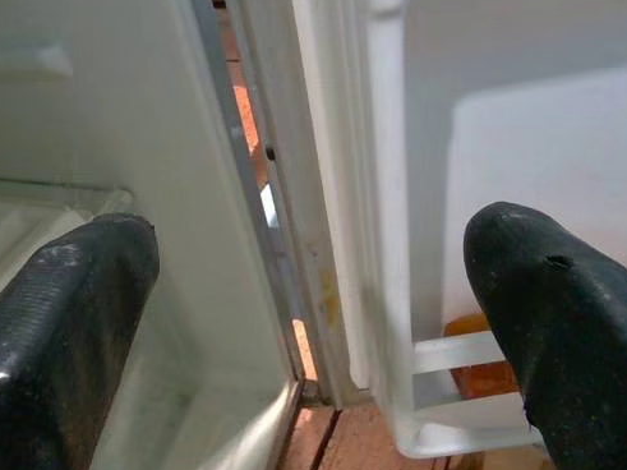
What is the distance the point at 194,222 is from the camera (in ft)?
1.189

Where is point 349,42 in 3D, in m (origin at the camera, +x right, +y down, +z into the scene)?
(0.014, -0.074, 0.195)

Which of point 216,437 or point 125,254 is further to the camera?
point 216,437

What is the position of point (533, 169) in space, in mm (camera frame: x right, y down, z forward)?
(136, -41, 323)

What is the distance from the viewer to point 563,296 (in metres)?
0.072

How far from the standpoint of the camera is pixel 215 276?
0.399 meters

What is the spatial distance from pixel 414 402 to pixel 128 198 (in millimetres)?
238

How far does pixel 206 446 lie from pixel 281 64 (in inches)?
13.26

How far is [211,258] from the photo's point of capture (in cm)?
38.6

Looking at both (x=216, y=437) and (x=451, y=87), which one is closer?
(x=451, y=87)

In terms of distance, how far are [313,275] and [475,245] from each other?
269 millimetres

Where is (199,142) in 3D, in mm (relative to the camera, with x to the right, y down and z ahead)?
(-70, -57, 311)

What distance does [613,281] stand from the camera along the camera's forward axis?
0.069 m

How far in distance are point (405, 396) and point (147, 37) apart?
26.1cm

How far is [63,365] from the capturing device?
0.202 ft

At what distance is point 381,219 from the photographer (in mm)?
227

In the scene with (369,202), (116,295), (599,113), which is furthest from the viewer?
(599,113)

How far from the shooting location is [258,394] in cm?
48.1

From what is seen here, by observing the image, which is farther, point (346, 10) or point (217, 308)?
point (217, 308)

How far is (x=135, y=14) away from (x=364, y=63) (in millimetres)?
146

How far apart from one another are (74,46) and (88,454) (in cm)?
27.1

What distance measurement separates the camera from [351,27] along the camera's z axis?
18.4 cm

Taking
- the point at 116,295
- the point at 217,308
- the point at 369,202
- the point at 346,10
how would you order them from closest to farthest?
the point at 116,295, the point at 346,10, the point at 369,202, the point at 217,308
